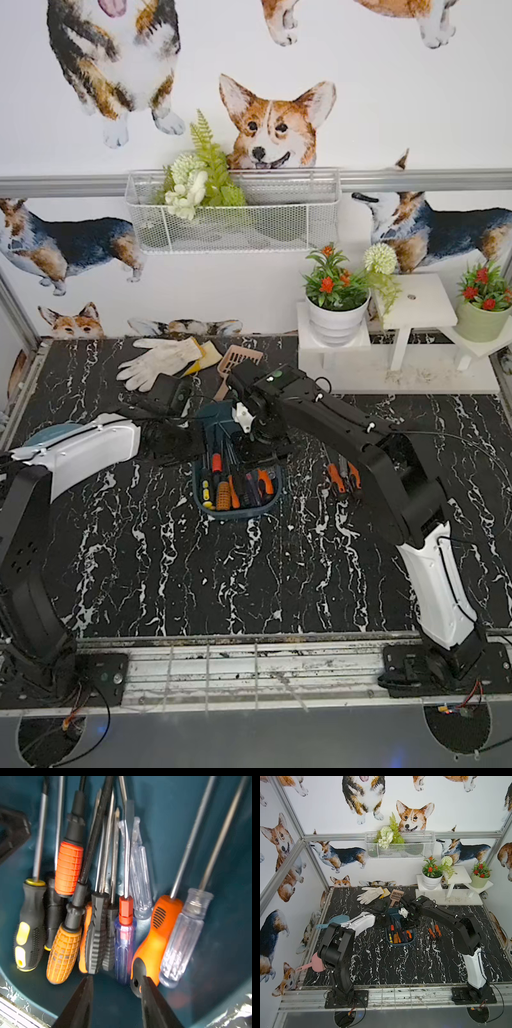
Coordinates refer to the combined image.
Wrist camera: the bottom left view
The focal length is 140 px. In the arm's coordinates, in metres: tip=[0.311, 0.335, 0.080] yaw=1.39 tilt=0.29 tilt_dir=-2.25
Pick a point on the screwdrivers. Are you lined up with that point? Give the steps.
Screwdrivers: at (96, 918)
Spot straight below the gripper: (129, 947)
Error right in the picture ≈ -0.029 m
Error up in the picture ≈ 0.027 m
Picture right, in the arm's axes = (cos(yaw), sin(yaw)) = (cos(1.39), sin(1.39)) = (0.180, 0.984)
Picture up, in the arm's axes = (-sin(yaw), cos(yaw)) = (-0.984, 0.180)
Move = error right × picture right + error up × picture up = -0.029 × (0.180, 0.984) + 0.027 × (-0.984, 0.180) = (-0.032, -0.024) m
Goal = tip + move = (0.311, 0.335) + (-0.032, -0.024) = (0.279, 0.311) m
Distance to move = √((-0.032)² + (-0.024)²) = 0.040 m
Lined up (within 0.02 m)? 0.040 ≥ 0.02, so no
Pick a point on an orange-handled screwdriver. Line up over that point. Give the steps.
Orange-handled screwdriver: at (157, 933)
Spot straight below the gripper: (129, 947)
Error right in the picture ≈ 0.023 m
Error up in the picture ≈ 0.021 m
Picture right, in the arm's axes = (cos(yaw), sin(yaw)) = (cos(1.39), sin(1.39)) = (0.180, 0.984)
Picture up, in the arm's axes = (-sin(yaw), cos(yaw)) = (-0.984, 0.180)
Move = error right × picture right + error up × picture up = 0.023 × (0.180, 0.984) + 0.021 × (-0.984, 0.180) = (-0.017, 0.026) m
Goal = tip + move = (0.311, 0.335) + (-0.017, 0.026) = (0.294, 0.361) m
Distance to move = √((-0.017)² + 0.026²) = 0.031 m
Lined up already (within 0.02 m)? 0.031 ≥ 0.02, so no
